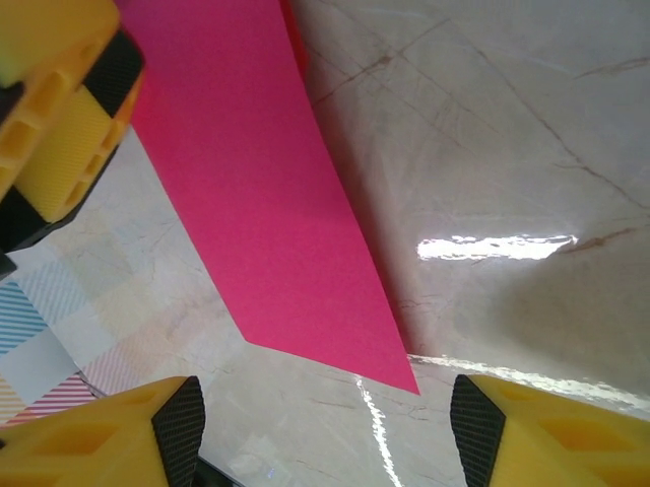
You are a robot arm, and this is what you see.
Q1. For this photo, is point [95, 439] or point [456, 338] closer to the camera?
A1. Point [95, 439].

Q2. What is the distance between the camera and point [404, 311], in mm?
A2. 115 mm.

Q3. Which of point [412, 224] and point [59, 297] is at the front, depth-wise?
A3. Point [412, 224].

